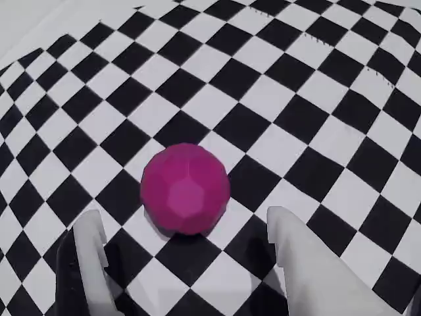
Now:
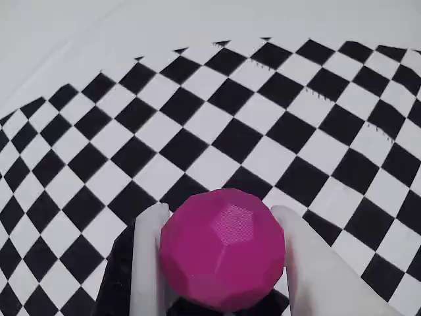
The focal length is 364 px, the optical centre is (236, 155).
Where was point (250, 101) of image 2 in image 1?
[248, 43]
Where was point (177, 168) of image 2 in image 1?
[172, 106]
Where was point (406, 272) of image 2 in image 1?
[413, 218]
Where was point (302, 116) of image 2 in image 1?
[301, 58]
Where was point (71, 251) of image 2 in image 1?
[59, 192]
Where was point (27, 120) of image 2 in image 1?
[24, 69]
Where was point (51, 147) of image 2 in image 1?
[46, 92]
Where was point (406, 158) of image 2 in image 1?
[407, 103]
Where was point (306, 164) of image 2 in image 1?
[306, 102]
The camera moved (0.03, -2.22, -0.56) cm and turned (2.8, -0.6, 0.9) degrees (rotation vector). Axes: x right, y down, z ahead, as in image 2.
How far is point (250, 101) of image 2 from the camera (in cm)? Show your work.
Match in image 1: (248, 43)
Lens distortion: too large to triangulate
Estimated depth ≈ 20.0 cm
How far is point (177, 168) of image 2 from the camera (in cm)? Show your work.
Match in image 1: (172, 106)
Lens distortion: small
Corrected for the turn = (172, 106) rotated by (-2.8, 0.6, -0.9) degrees = (176, 125)
Shift in y = 125 - 168 = -43 px
Pixels from centre = 125 - 155 = -30 px
Depth = (focal length × move down - pixels from centre × move ahead) / shift = (364 × (-2.22) - (-30) × (-0.56)) / (-43) = (-808.08 - 16.8) / (-43) = -824.88 / (-43) = 19.2 cm
